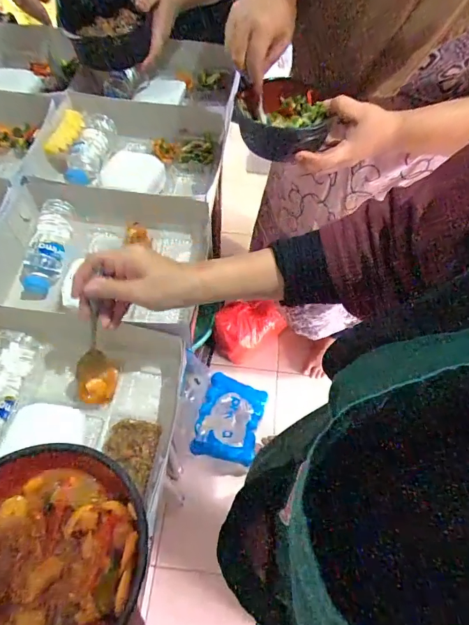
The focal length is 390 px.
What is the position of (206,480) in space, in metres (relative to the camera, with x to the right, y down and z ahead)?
(-0.081, 0.483, 1.127)

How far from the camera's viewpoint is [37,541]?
0.271m

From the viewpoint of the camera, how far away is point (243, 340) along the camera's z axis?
48.81 inches

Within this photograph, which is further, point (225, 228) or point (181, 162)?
point (225, 228)

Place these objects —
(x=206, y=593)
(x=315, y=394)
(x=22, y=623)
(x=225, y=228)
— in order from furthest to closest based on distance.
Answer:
(x=225, y=228) > (x=315, y=394) > (x=206, y=593) > (x=22, y=623)

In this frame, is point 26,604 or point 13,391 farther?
point 13,391

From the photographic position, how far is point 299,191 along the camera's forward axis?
769 mm

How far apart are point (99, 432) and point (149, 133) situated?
524 millimetres

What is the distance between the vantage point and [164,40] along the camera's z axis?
761 mm

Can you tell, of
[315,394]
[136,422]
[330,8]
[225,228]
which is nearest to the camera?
[136,422]

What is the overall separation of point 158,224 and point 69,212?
0.426 ft

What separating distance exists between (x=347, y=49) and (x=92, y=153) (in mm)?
419

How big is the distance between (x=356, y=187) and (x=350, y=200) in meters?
0.029

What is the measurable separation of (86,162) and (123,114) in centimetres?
11.3

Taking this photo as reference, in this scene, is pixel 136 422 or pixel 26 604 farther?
pixel 136 422

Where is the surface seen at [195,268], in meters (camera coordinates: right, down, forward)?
(-0.039, -0.044, 0.393)

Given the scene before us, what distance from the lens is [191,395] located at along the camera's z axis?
103.8cm

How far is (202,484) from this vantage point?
1.119m

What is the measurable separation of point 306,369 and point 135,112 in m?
0.969

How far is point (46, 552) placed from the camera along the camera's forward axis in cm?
26.7

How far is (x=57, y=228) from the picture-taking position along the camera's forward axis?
585mm

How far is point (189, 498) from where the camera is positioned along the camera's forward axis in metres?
1.089

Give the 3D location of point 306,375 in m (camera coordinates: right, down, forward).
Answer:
(0.250, 0.218, 1.360)
